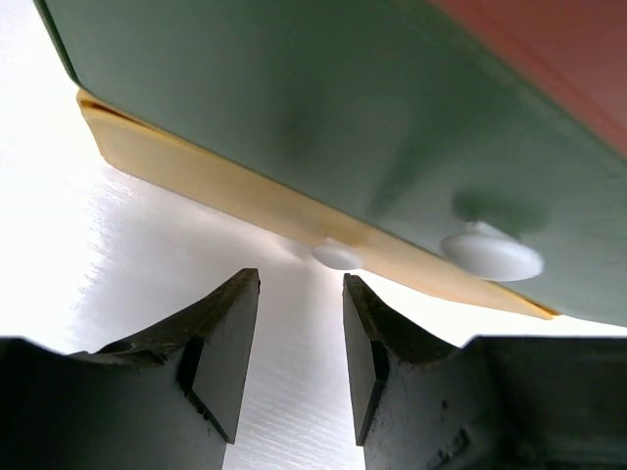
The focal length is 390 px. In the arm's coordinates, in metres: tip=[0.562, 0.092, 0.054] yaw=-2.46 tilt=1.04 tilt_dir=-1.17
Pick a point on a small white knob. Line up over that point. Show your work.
Small white knob: pixel (338, 257)
Going straight down, the gripper lands at: (267, 280)
Error right in the image: about 0.014 m
Error up in the image: about 0.009 m
Image right, in the arm's axes = (cos(yaw), sin(yaw)) = (cos(-2.46), sin(-2.46)) = (-0.777, -0.630)
Image up, in the arm's axes = (-sin(yaw), cos(yaw)) = (0.630, -0.777)
Move = error right * image right + error up * image up = 0.014 * (-0.777, -0.630) + 0.009 * (0.630, -0.777) = (-0.005, -0.016) m
New position = tip + move = (0.562, 0.092) + (-0.005, -0.016) = (0.557, 0.076) m
Distance to move = sqrt((-0.005)^2 + (-0.016)^2) = 0.017 m
Already lined up (within 0.02 m)? 0.017 < 0.02, so yes
